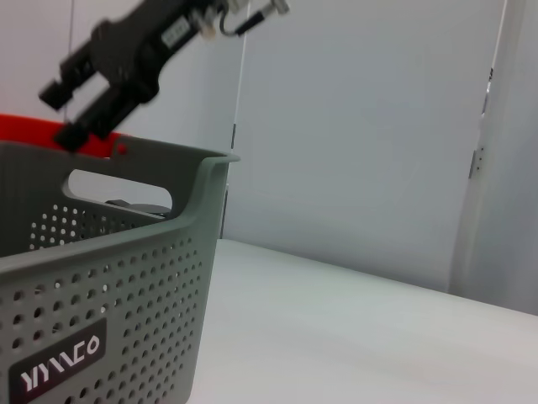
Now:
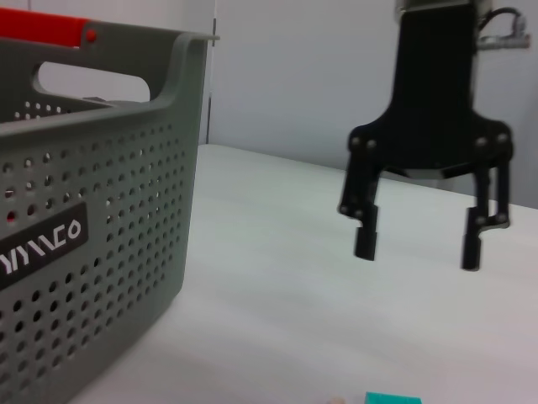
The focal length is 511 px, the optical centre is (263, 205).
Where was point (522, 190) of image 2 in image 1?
[536, 298]
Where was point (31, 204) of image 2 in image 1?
[56, 323]
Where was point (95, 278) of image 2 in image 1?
[108, 391]
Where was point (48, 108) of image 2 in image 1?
[75, 211]
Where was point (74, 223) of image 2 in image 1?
[93, 339]
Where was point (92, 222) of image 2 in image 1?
[110, 337]
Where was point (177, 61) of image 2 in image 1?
[201, 182]
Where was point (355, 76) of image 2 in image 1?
[366, 180]
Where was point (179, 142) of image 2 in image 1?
[197, 254]
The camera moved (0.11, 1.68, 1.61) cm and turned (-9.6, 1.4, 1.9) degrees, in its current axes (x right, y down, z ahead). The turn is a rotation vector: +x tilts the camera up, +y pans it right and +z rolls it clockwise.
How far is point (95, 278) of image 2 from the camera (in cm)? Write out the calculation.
Match in image 1: (108, 391)
Lens distortion: small
Corrected for the turn = (108, 391) rotated by (9.6, -1.4, -1.9) degrees = (106, 305)
Shift in y = 305 - 278 = 27 px
Pixels from centre = 305 - 205 = 100 px
Depth = (focal length × move down - pixels from centre × move ahead) / shift = (511 × 1.68 - 100 × 1.61) / 27 = (858.48 - 161) / 27 = 697.48 / 27 = 25.8 cm
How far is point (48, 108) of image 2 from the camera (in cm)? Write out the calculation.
Match in image 1: (75, 211)
Lens distortion: small
Corrected for the turn = (75, 211) rotated by (9.6, -1.4, -1.9) degrees = (57, 131)
Shift in y = 131 - 108 = 23 px
Pixels from centre = 131 - 205 = -74 px
Depth = (focal length × move down - pixels from centre × move ahead) / shift = (511 × 1.68 - (-74) × 1.61) / 23 = (858.48 - (-119.14)) / 23 = 977.62 / 23 = 42.5 cm
